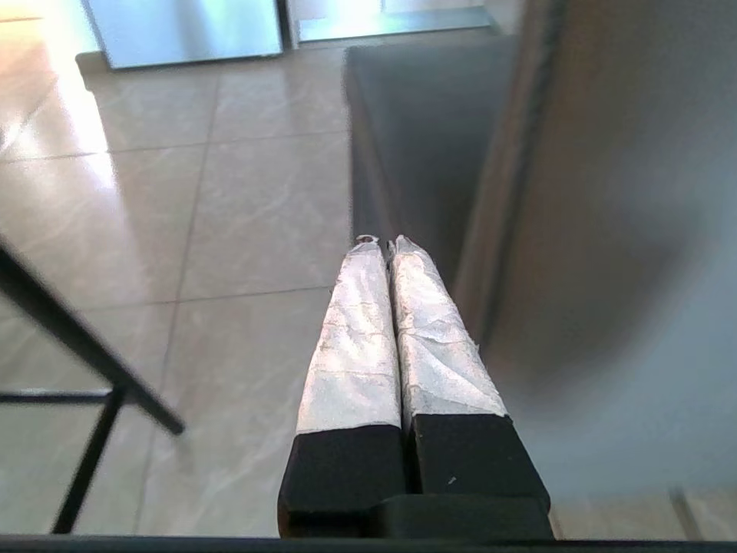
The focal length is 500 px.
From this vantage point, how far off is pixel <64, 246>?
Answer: about 1.109 meters
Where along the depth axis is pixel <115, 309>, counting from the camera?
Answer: about 0.981 meters
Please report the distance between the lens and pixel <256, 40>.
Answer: about 1.702 meters
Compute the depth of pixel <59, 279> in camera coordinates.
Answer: about 1.038 meters
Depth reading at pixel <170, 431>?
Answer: about 0.778 meters
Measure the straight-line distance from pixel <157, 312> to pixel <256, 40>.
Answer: about 1.148 meters
